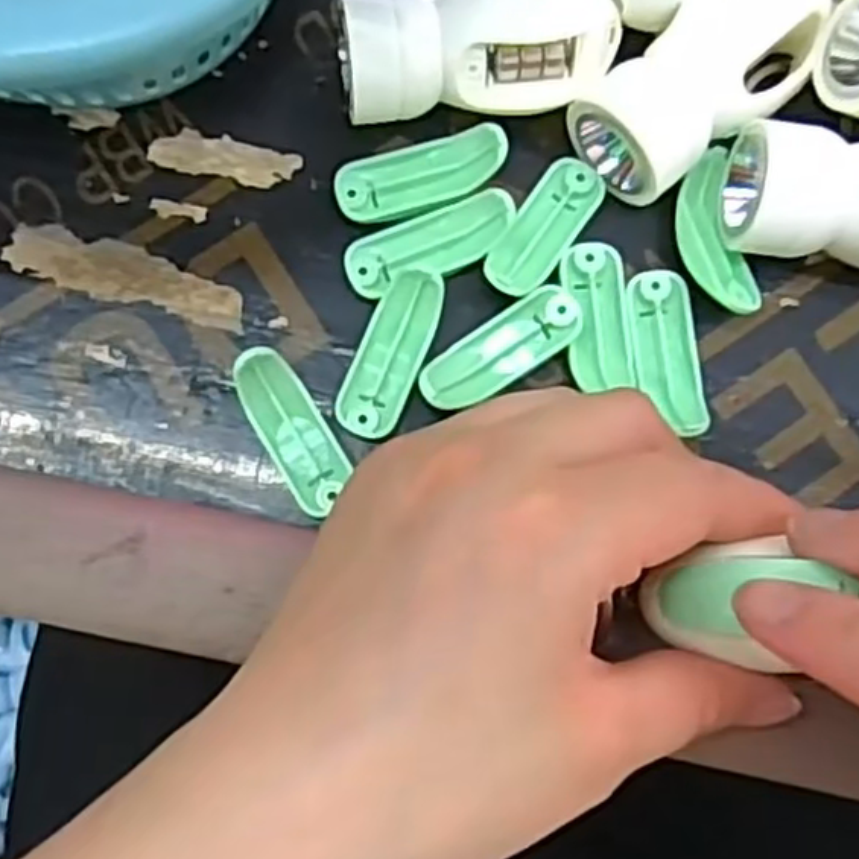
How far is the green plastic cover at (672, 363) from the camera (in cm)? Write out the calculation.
Opposite edges: (653, 269), (681, 437)
Physical size ≈ 4.1 cm
Apparent size = √((681 - 653)² + (437 - 269)²) = 170 px
Focal length ≈ 1000 px
Distance from the camera = focal length × physical size / apparent size = 1000 × 4.1 / 170 = 24.1 cm
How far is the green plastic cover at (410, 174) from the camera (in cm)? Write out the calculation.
Opposite edges: (335, 202), (508, 151)
Physical size ≈ 4.3 cm
Apparent size = √((508 - 335)² + (202 - 151)²) = 180 px
Distance from the camera = focal length × physical size / apparent size = 1000 × 4.3 / 180 = 23.9 cm
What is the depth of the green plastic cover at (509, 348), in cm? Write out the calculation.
Opposite edges: (426, 401), (577, 301)
Physical size ≈ 4.3 cm
Apparent size = √((577 - 426)² + (401 - 301)²) = 181 px
Distance from the camera = focal length × physical size / apparent size = 1000 × 4.3 / 181 = 23.8 cm
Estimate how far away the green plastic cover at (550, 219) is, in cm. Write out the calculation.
Opposite edges: (588, 165), (498, 291)
Physical size ≈ 3.8 cm
Apparent size = √((588 - 498)² + (291 - 165)²) = 155 px
Distance from the camera = focal length × physical size / apparent size = 1000 × 3.8 / 155 = 24.5 cm
